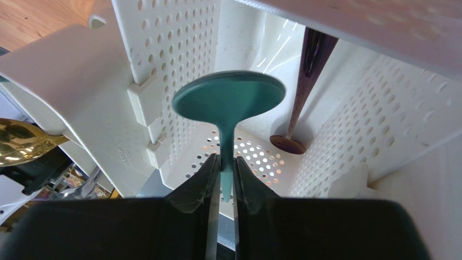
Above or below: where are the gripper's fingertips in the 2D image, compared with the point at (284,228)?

above

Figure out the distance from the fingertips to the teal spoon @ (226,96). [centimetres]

5 centimetres

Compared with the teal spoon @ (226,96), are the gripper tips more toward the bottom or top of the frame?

bottom

